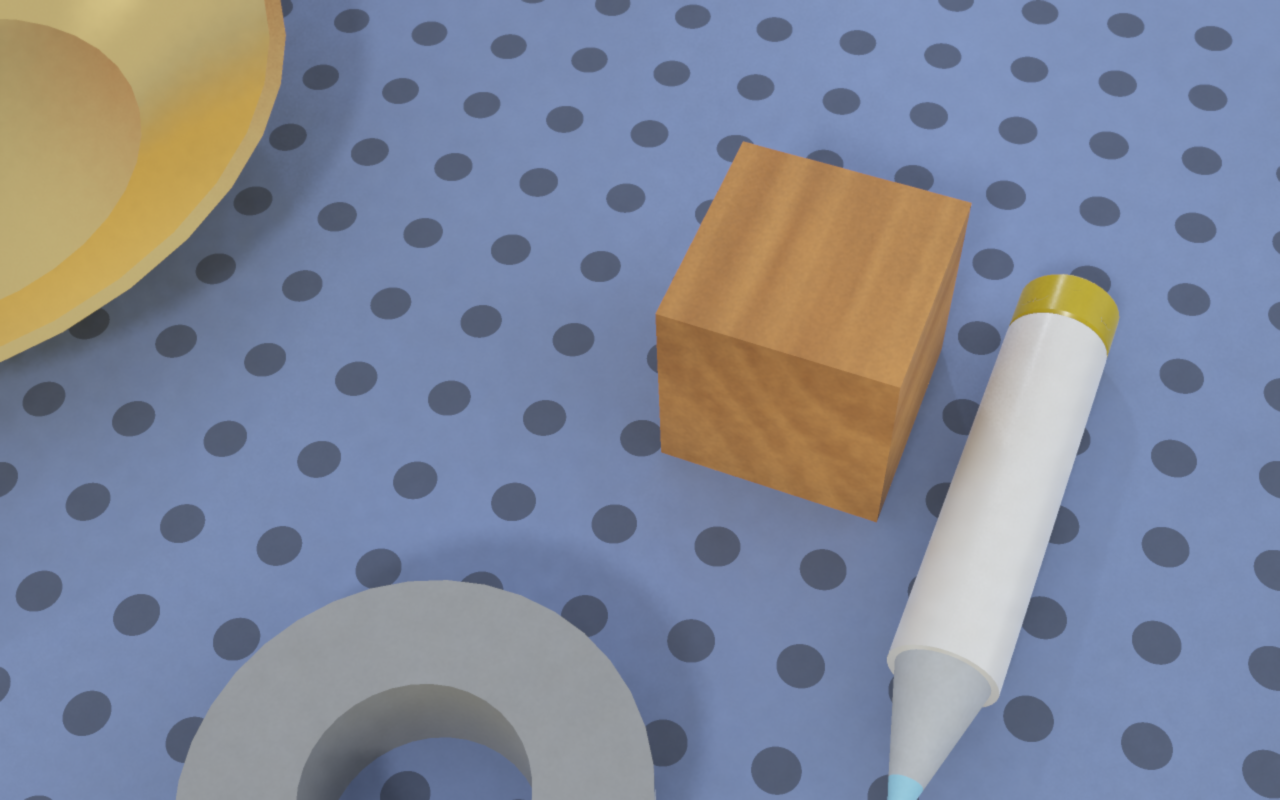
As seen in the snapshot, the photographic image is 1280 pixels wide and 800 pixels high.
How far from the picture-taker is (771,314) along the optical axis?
0.762ft

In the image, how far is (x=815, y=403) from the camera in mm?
235

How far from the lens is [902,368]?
0.741 feet

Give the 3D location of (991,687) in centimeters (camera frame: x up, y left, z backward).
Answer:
(-4.2, -5.1, -22.6)

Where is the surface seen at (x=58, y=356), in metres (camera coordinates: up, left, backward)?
(0.008, 0.104, -0.280)

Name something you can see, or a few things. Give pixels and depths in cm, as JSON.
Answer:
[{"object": "block", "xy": [807, 327], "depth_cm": 23.1}]

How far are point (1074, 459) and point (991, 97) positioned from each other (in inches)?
3.60

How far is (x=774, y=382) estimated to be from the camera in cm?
23.5

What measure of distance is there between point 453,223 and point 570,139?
30 mm

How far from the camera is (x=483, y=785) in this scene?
232mm

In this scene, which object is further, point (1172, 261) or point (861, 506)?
point (1172, 261)

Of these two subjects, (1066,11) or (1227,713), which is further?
(1066,11)

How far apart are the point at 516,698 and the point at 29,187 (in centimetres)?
15.2

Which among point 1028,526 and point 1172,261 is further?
point 1172,261

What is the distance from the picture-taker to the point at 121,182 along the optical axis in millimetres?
299

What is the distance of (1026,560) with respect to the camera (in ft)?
0.767

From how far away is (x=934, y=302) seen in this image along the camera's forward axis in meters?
0.234

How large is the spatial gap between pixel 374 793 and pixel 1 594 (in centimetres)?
7.2
